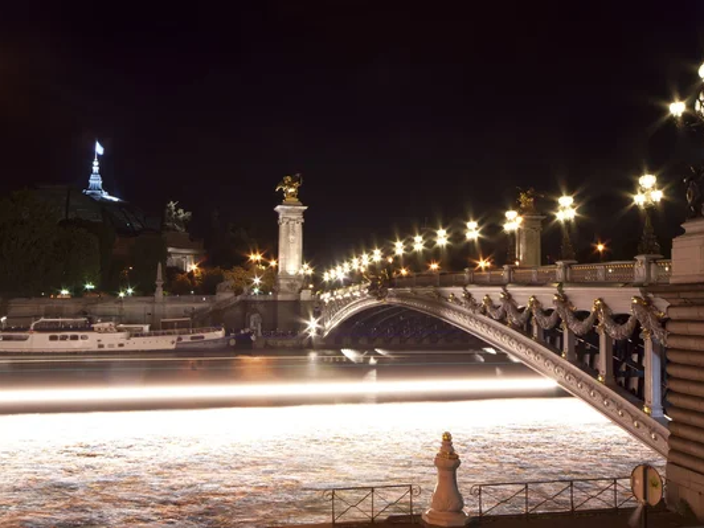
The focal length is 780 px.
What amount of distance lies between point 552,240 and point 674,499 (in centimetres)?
5380

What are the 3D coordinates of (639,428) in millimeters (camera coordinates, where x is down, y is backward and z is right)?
(4114, -19585, 7213)

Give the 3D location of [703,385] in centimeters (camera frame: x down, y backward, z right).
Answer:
(243, -1564, 702)

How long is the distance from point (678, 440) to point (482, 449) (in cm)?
1102

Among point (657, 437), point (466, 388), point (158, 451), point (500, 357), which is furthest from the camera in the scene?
point (500, 357)

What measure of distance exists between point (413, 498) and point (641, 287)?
7.72 m

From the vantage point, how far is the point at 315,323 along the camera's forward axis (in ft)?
239

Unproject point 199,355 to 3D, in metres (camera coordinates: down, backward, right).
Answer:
(7.07, -60.03, -11.84)

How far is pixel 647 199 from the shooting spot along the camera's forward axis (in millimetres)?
19195

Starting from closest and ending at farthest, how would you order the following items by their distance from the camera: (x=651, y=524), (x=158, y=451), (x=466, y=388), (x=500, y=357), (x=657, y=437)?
(x=651, y=524), (x=657, y=437), (x=158, y=451), (x=466, y=388), (x=500, y=357)

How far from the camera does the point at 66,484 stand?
71.6ft

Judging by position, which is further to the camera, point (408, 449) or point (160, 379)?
point (160, 379)

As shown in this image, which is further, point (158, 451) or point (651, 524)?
point (158, 451)

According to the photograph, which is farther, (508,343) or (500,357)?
(500,357)

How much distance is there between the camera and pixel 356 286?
57166mm

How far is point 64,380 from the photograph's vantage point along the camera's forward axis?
147ft

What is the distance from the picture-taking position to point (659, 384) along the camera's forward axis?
19.0 metres

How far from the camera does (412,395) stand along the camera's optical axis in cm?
4039

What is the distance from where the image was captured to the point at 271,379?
46.4 meters

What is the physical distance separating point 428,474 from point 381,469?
4.99ft

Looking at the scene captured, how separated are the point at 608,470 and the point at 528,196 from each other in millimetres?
13741

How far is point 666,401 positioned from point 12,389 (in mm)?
33467

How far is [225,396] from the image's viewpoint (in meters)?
39.3
